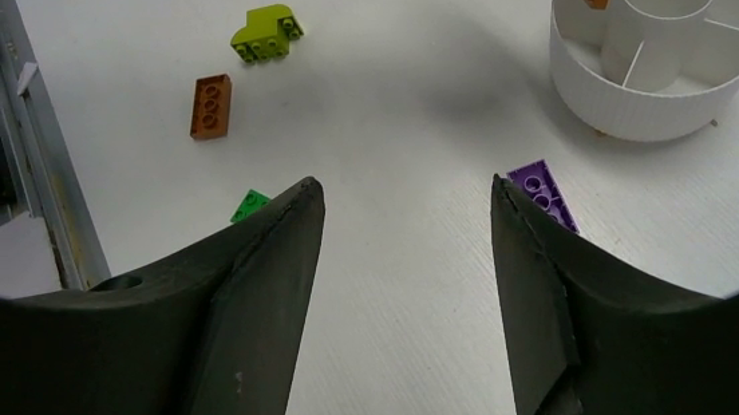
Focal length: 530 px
Q: Camera's view: is leftward or rightward the way to push the purple brick at [533, 178] so it ends up touching the green lego at [272, 27]?
A: leftward
B: rightward
A: A
Q: If the green lego at [272, 27] were spun around to face directly away from the purple brick at [533, 178], which side of the picture would it be facing, right or left?
A: right
B: left
A: B
